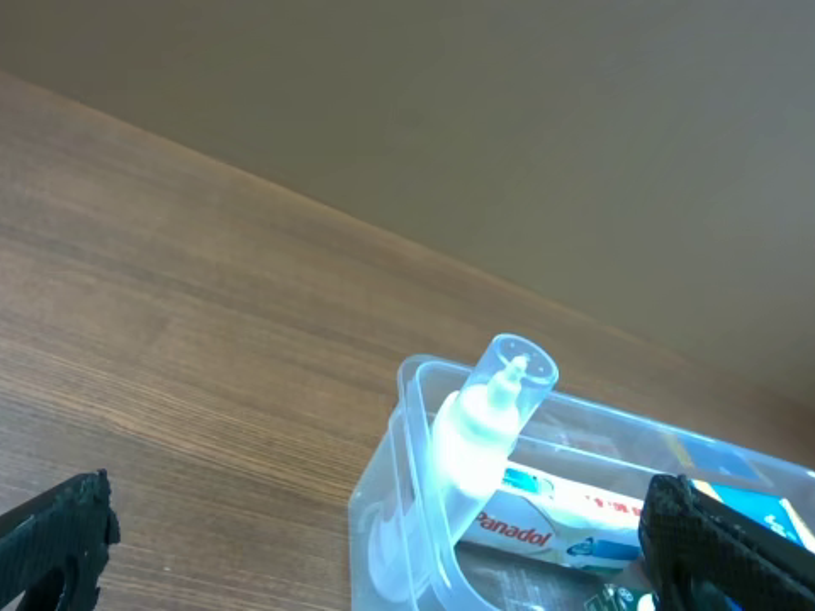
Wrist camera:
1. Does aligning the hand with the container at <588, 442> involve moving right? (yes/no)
Yes.
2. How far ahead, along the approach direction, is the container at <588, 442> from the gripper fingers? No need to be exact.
Roughly 19 centimeters.
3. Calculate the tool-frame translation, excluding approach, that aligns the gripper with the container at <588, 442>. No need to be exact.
Right 13 centimeters, then down 15 centimeters.
